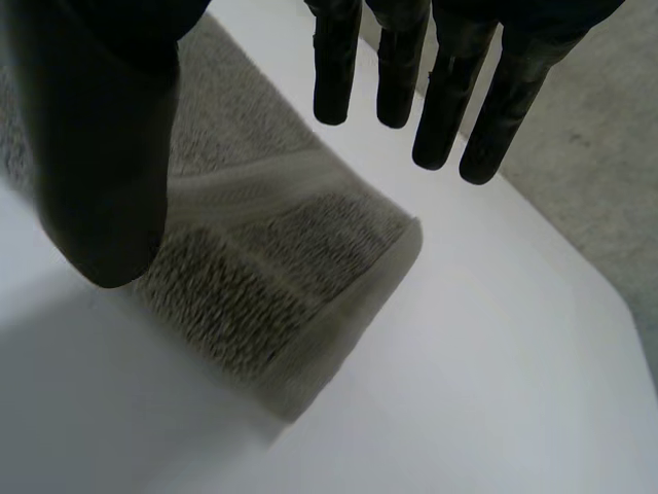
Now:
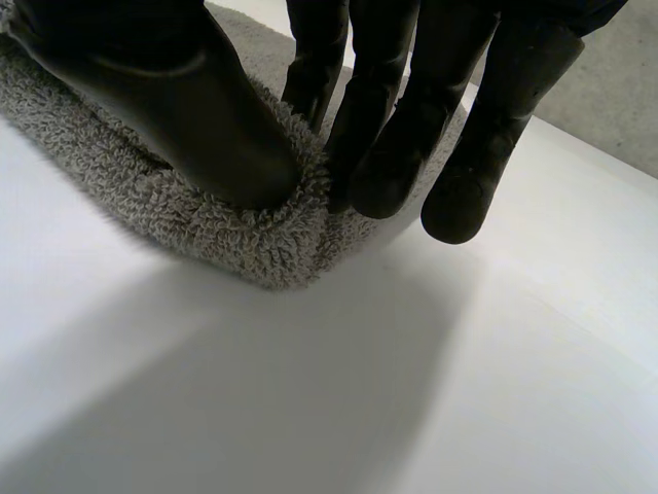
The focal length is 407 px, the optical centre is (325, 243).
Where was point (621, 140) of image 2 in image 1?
[519, 170]
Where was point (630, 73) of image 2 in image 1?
[540, 109]
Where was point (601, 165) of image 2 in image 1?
[494, 192]
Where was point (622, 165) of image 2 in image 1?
[514, 193]
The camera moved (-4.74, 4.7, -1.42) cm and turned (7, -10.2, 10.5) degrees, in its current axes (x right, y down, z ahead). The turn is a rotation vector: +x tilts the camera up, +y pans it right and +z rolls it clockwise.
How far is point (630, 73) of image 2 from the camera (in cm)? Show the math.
In image 1: (540, 109)
Lens distortion: small
Corrected for the turn = (540, 109) rotated by (-7, 10.2, -10.5) degrees = (604, 104)
Shift in y = 104 - 73 = 31 px
Pixels from centre = 104 - 243 = -139 px
Depth = (focal length * move down - pixels from centre * move ahead) / shift = (407 * 4.7 - (-139) * (-1.42)) / 31 = (1912.9 - 197.38) / 31 = 1715.52 / 31 = 55.3 cm
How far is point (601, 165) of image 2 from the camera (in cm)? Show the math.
In image 1: (494, 192)
Lens distortion: small
Corrected for the turn = (494, 192) rotated by (-7, 10.2, -10.5) degrees = (574, 200)
Shift in y = 200 - 165 = 35 px
Pixels from centre = 200 - 243 = -43 px
Depth = (focal length * move down - pixels from centre * move ahead) / shift = (407 * 4.7 - (-43) * (-1.42)) / 35 = (1912.9 - 61.06) / 35 = 1851.84 / 35 = 52.9 cm
